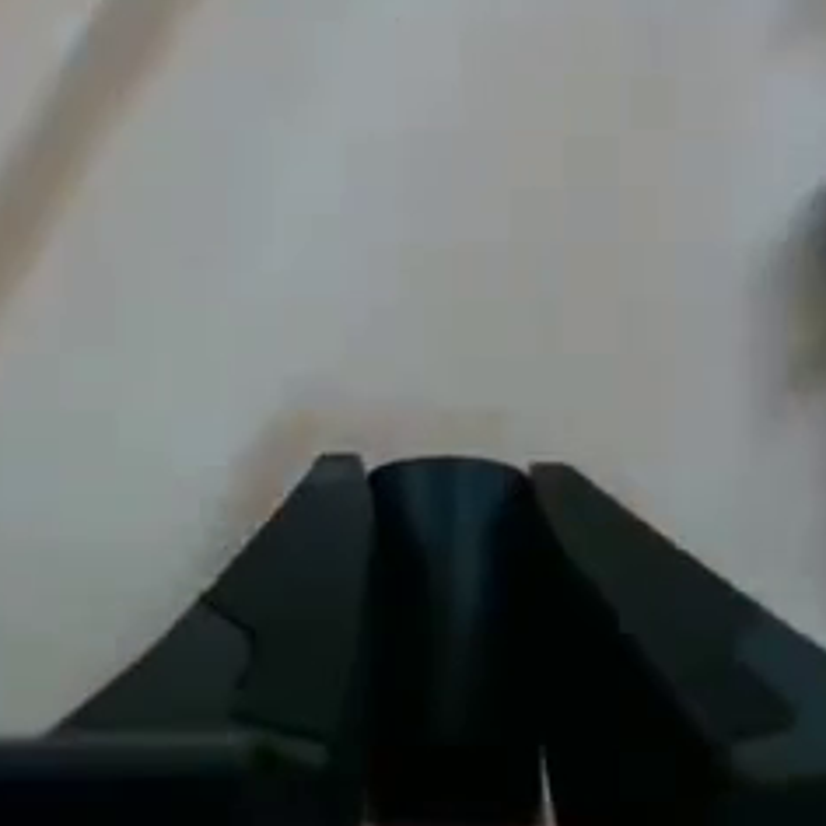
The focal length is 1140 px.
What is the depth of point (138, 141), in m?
0.149
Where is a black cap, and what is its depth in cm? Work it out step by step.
Pixel: (453, 586)
Edges: (455, 460), (455, 824)
Apparent size = 824 - 460 = 364 px
Actual size: about 2.9 cm
Distance from the camera = focal length * actual size / apparent size = 1140 * 2.9 / 364 = 9.1 cm
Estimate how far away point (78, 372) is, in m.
0.132
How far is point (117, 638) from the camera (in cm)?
11.8
